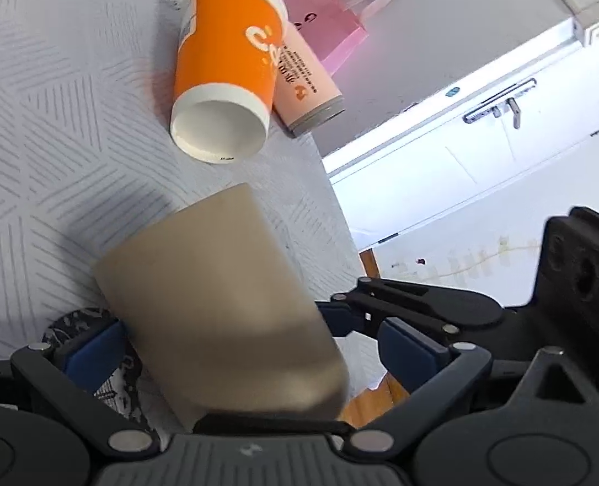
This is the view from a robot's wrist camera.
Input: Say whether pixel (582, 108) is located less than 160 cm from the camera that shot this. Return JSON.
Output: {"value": true}
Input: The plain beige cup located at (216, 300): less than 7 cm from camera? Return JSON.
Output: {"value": false}
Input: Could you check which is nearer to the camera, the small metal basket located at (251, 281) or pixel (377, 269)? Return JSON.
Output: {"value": null}
